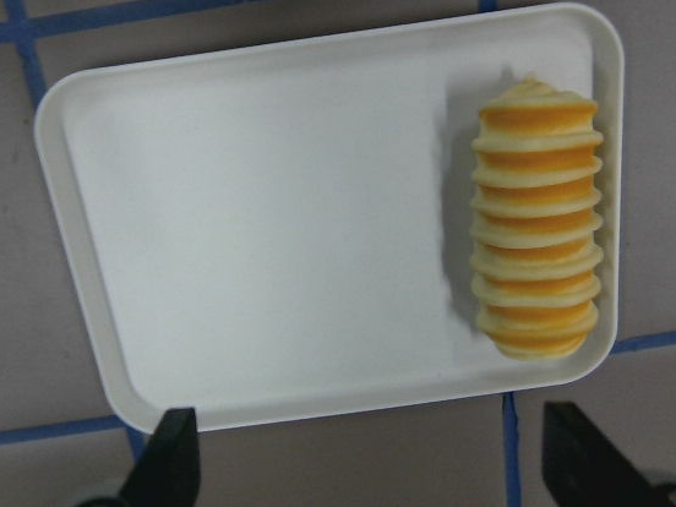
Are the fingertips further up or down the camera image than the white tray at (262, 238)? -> The fingertips are further down in the camera image.
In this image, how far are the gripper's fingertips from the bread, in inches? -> It measures 6.5 inches.
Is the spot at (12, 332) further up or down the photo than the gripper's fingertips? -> In the photo, the spot at (12, 332) appears further up.
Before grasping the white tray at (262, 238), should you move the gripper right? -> no
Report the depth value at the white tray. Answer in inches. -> Somewhere near 12.9 inches.
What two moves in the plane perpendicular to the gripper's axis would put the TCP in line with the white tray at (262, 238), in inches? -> It's 1.9 inches left and 1.0 inches up.
